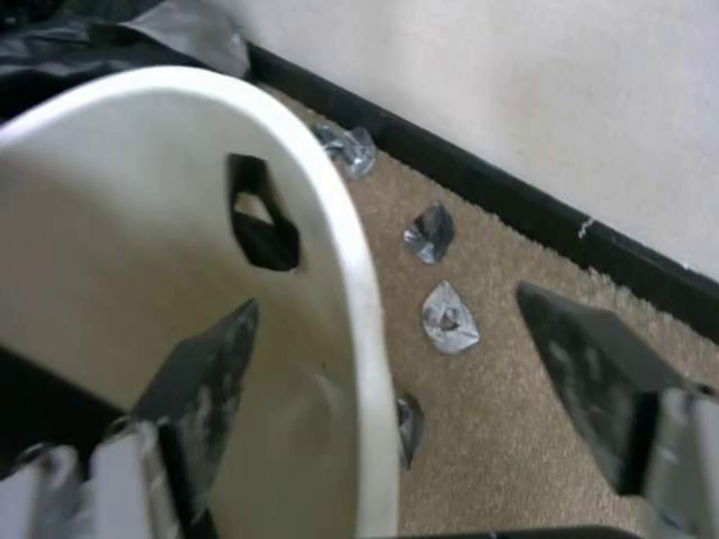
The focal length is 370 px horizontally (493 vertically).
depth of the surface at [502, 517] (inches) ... 13.3
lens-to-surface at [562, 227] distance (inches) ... 15.3
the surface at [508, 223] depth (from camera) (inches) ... 16.7
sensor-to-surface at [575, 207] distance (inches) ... 14.8
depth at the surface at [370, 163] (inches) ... 18.4
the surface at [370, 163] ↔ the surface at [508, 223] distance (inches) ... 7.0
